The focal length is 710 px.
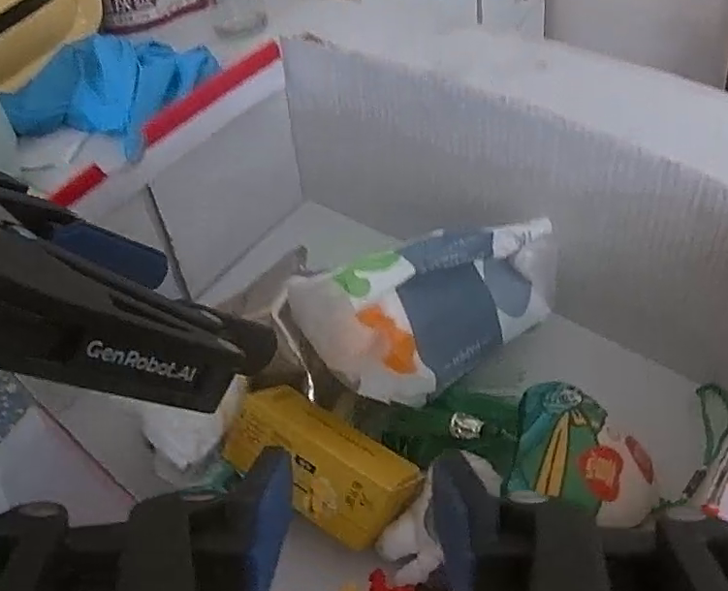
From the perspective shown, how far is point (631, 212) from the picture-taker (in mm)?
283

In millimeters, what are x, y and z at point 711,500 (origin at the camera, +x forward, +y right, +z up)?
(181, 97, -58)

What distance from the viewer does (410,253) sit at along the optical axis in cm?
26.7

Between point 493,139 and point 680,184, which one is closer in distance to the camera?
point 680,184

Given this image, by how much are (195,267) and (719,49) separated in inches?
40.78

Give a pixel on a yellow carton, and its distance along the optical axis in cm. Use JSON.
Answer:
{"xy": [323, 464], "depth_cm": 26.9}

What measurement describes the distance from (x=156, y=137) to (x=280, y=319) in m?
0.102

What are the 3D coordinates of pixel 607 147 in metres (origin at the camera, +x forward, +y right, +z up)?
(0.273, 0.097, 0.059)

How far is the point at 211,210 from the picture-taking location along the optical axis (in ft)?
1.202

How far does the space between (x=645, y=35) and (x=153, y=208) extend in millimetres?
1042

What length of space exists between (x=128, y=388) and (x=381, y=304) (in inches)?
4.63

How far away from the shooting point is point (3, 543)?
0.077m

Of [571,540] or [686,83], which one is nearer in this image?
[571,540]

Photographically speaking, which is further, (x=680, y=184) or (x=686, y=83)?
(x=686, y=83)

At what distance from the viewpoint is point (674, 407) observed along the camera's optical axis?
30.4cm

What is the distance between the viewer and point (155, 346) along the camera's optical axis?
15.7 centimetres

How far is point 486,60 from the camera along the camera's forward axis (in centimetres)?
52.4

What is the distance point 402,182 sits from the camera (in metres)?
0.365
